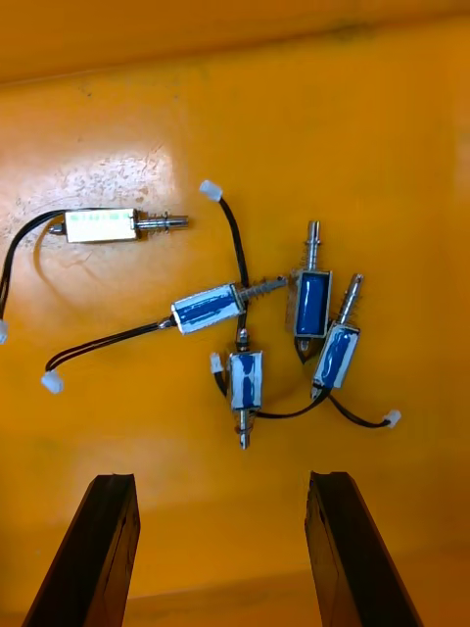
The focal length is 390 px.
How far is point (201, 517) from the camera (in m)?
0.204
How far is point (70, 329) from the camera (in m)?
0.185
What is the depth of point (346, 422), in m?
0.197
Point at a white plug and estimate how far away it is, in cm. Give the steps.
Pixel: (53, 382)
Endpoints: (45, 374), (61, 390)
Apparent span = sqrt((61 - 45)**2 + (390 - 374)**2) = 23 px
Actual span ~ 1.1 cm
Depth = focal length * actual span / apparent span = 390 * 1.1 / 23 = 18.7 cm
